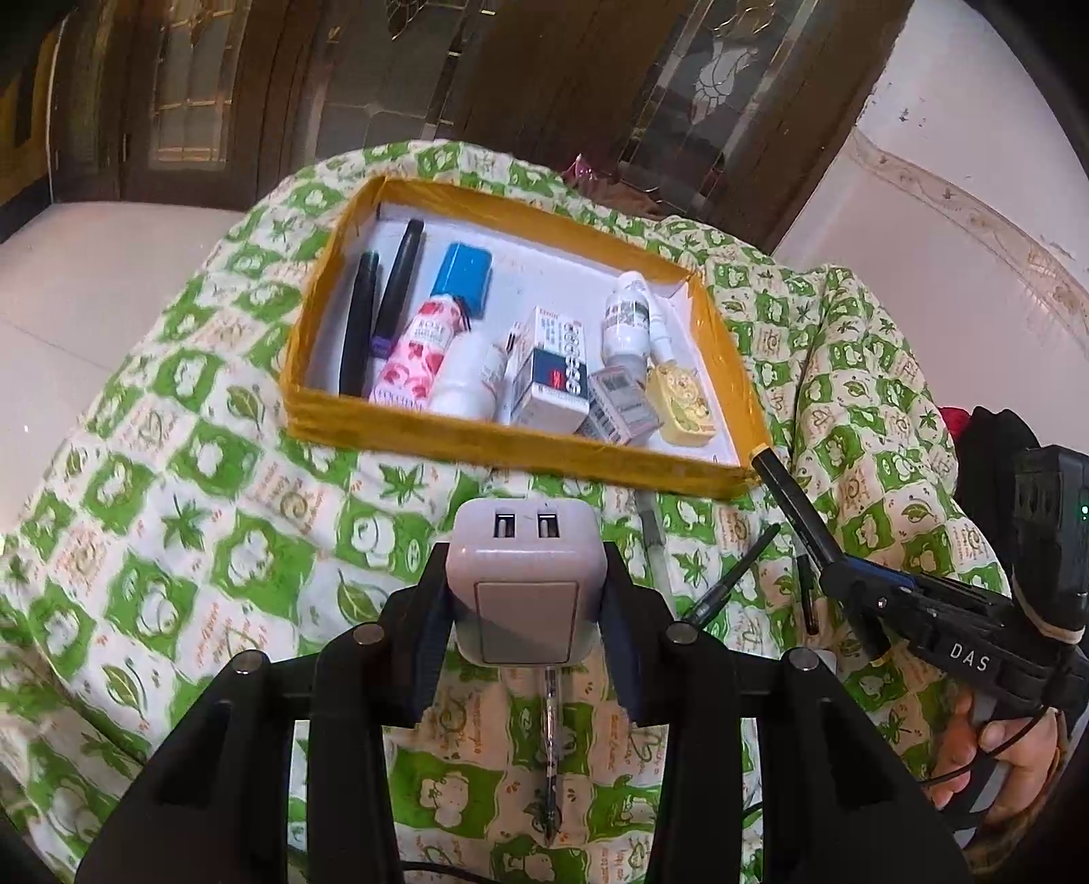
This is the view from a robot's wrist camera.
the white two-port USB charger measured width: 1.5 in
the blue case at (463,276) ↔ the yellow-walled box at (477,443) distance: 5.3 in
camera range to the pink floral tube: 8.8 in
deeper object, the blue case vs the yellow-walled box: the blue case
